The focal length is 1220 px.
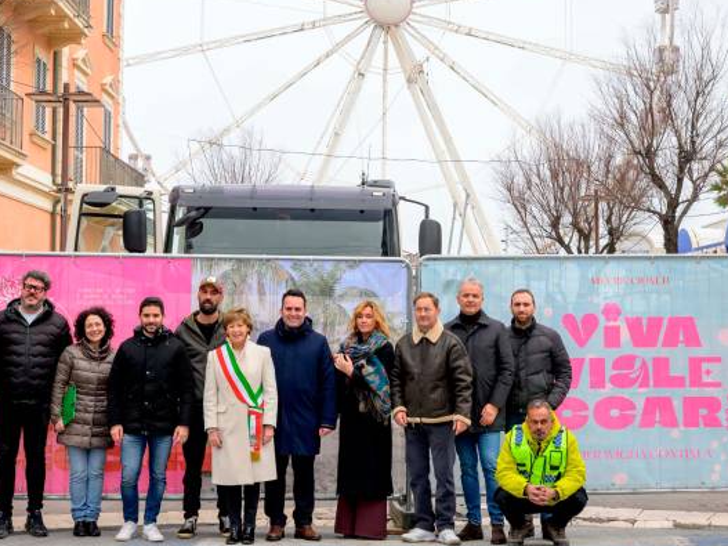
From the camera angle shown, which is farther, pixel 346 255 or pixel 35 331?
pixel 346 255

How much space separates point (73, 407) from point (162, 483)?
0.87m

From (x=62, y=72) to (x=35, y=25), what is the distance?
9.53ft

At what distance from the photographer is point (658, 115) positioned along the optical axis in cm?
2846

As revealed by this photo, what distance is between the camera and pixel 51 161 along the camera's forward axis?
91.6ft

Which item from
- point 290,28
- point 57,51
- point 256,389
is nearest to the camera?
point 256,389

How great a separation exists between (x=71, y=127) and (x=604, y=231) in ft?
64.2

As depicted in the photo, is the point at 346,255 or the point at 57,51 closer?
the point at 346,255

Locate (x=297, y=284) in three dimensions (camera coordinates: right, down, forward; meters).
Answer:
(-0.54, 0.09, 9.94)

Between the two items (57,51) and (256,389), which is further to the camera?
(57,51)

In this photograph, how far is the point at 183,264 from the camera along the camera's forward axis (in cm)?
987

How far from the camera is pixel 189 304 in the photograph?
9.86m

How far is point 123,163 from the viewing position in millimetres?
31187

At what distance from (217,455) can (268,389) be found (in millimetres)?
607

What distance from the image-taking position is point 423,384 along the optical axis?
8788 mm

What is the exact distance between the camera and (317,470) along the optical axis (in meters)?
10.1

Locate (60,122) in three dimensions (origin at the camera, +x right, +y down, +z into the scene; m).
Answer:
(-7.28, -3.61, 28.90)

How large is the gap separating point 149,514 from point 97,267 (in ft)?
6.90

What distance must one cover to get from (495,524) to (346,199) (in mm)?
4091

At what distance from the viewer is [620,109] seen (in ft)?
96.0

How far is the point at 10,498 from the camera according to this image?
8976 millimetres

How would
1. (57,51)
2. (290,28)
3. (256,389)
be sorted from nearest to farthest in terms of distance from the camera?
(256,389), (57,51), (290,28)

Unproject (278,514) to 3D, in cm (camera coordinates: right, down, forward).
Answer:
(-63, 177, 886)
